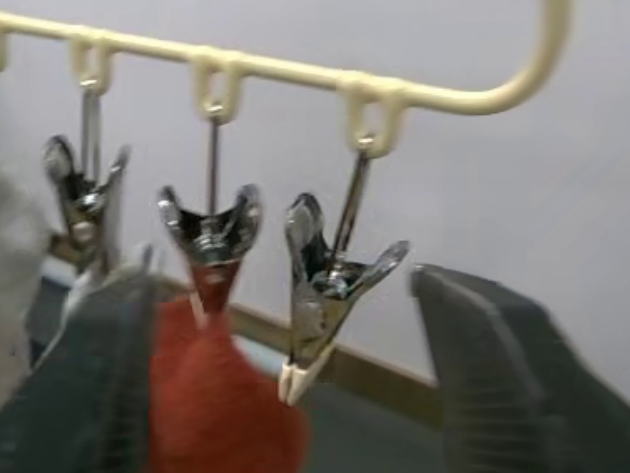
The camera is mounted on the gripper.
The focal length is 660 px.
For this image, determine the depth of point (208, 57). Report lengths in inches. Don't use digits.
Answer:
Eight inches
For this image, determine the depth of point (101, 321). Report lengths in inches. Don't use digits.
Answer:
Three inches
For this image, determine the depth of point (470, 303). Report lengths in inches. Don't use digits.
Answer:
Three inches
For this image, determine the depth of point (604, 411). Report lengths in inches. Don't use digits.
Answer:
Three inches
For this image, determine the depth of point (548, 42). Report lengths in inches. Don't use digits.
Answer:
Seven inches
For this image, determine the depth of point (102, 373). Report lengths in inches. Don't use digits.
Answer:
Three inches
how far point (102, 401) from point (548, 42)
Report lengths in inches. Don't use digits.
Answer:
Six inches
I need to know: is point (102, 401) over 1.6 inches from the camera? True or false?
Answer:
True
